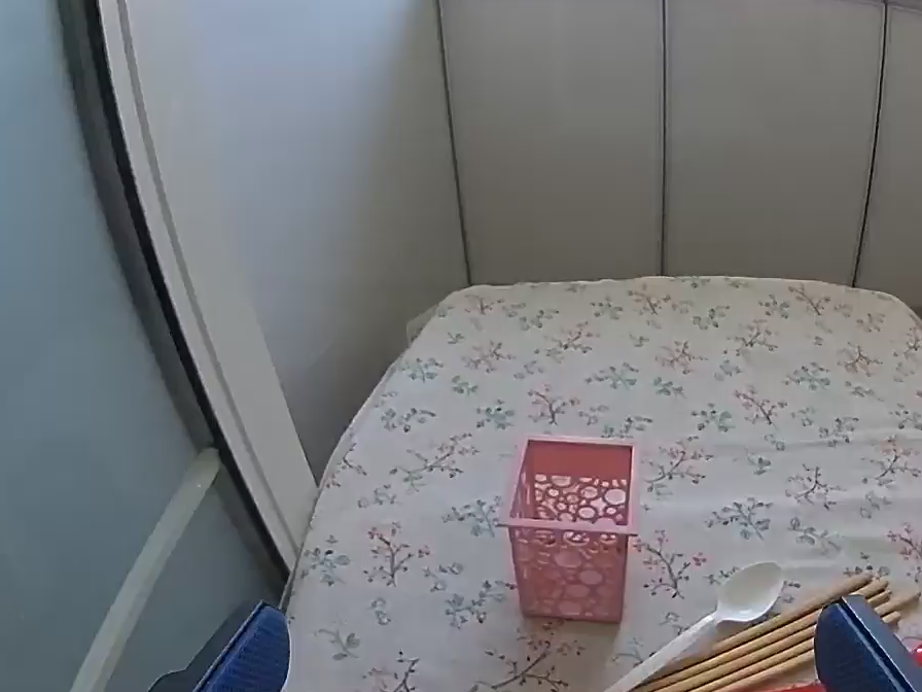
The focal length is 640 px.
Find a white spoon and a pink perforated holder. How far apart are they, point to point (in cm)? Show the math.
White spoon: at (747, 591), depth ≈ 41.4 cm
Pink perforated holder: at (570, 526), depth ≈ 34.9 cm
Difference across the image ≈ 13.8 cm
Depth difference = 41.4 − 34.9 = 6.5 cm
Straight-line distance = √(difference across the image² + depth difference²) = √(13.8² + 6.5²) = 15.3 cm
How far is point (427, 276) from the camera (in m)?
1.081
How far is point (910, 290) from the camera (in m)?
1.174
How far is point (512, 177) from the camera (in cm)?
117.0
